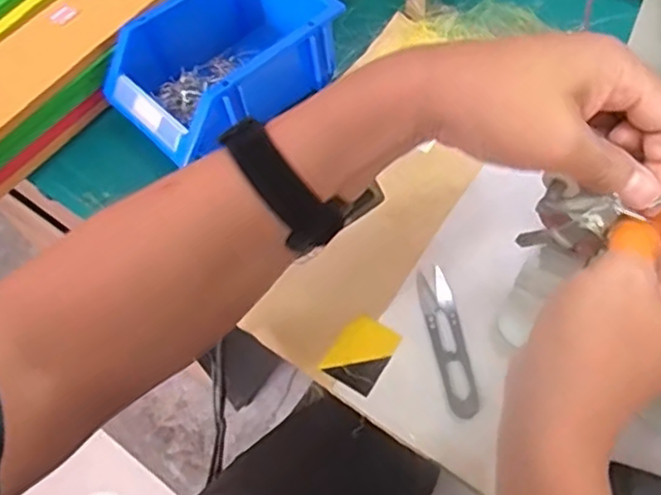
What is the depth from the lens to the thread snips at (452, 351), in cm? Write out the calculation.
Edge pixels: (428, 267), (470, 418)
Real span across the view ≈ 10.5 cm
Apparent span = sqrt((470 - 428)^2 + (418 - 267)^2) = 157 px
Focal length ≈ 630 px
Depth = focal length * real span / apparent span = 630 * 10.5 / 157 = 42.1 cm
